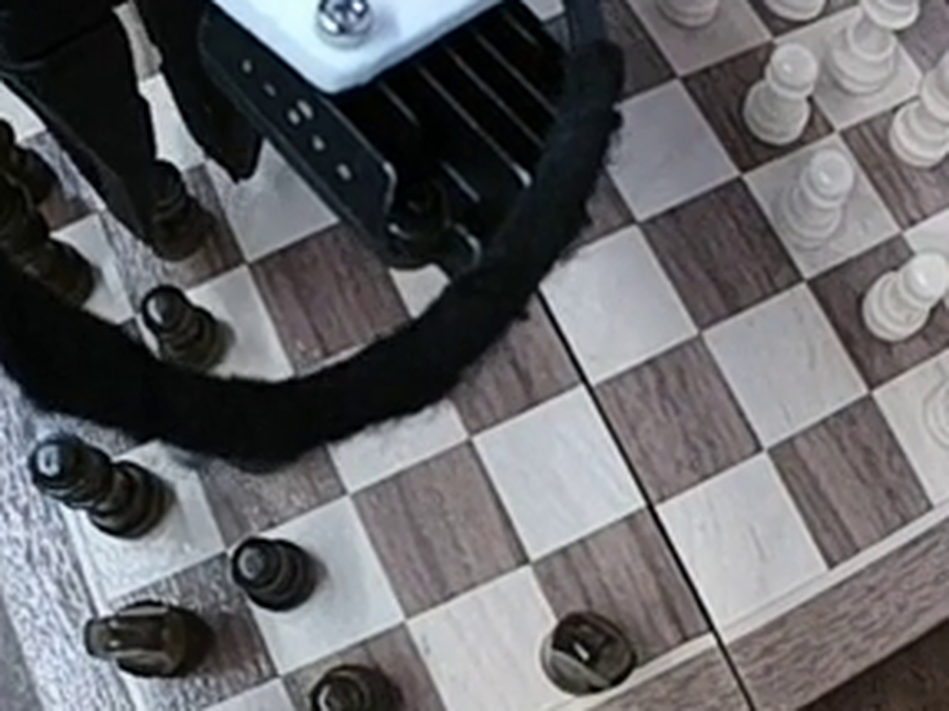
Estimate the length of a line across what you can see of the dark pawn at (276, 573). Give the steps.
True size: about 1.8 cm
Opposite edges: (233, 573), (315, 573)
Apparent size = 315 - 233 = 82 px
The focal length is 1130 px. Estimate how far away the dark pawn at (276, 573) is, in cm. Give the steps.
Depth = focal length * true size / apparent size = 1130 * 1.8 / 82 = 24.8 cm
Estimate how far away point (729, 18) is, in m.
0.280
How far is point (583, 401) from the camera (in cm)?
24.8
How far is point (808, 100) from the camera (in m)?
0.257
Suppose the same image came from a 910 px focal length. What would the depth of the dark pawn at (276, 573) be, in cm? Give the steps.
Depth = focal length * true size / apparent size = 910 * 1.8 / 82 = 20.0 cm
